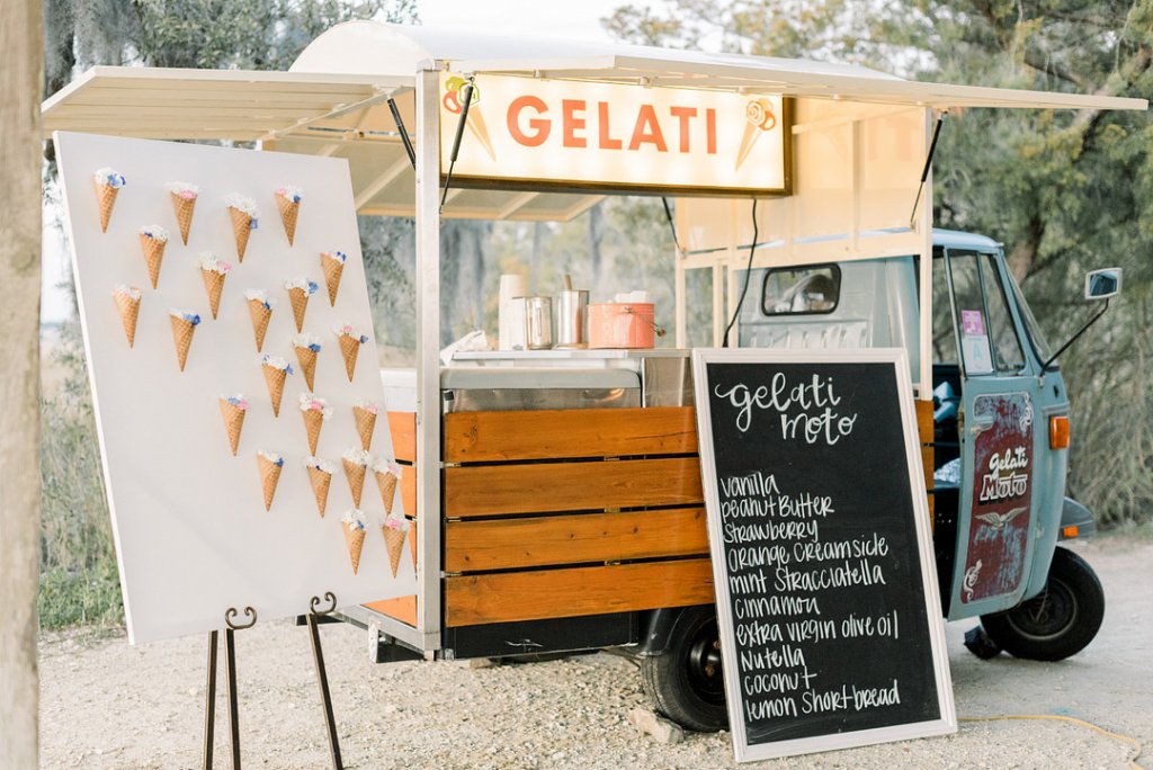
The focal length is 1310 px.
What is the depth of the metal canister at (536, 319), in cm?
503.9
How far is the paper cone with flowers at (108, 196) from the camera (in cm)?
326.2
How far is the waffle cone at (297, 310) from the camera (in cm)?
358.4
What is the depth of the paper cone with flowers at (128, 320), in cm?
325.0
